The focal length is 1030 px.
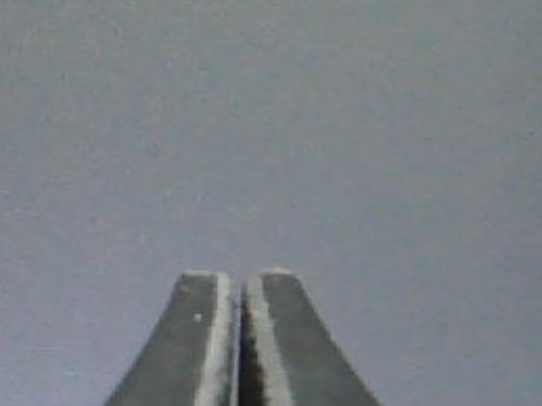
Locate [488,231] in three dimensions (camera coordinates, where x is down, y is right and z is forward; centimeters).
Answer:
(1.4, 11.6, 56.4)

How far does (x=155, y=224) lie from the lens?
1.772ft

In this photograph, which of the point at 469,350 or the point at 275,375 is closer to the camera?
the point at 275,375

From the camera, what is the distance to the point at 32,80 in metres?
0.504

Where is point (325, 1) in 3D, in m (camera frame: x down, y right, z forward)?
(-0.100, 0.027, 0.509)

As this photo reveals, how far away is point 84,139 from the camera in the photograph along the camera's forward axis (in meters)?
0.519

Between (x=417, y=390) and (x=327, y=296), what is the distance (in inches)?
3.08

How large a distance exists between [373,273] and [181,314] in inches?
18.09

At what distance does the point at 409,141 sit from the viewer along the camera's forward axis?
541 mm

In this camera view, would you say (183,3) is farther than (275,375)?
Yes

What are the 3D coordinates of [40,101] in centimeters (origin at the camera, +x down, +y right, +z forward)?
(-5.0, -11.4, 50.8)

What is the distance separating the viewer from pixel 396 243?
560 millimetres

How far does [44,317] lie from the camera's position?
55.0 centimetres

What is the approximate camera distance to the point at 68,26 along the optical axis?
497 mm

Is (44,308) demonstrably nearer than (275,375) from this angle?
No

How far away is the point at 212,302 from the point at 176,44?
40.6cm

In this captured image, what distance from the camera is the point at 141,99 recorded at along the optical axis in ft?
1.689

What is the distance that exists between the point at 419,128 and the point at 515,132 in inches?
2.02

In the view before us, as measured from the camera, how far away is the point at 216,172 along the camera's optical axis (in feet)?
1.752

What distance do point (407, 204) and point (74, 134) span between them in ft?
0.581

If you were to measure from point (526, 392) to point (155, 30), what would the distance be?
292 mm
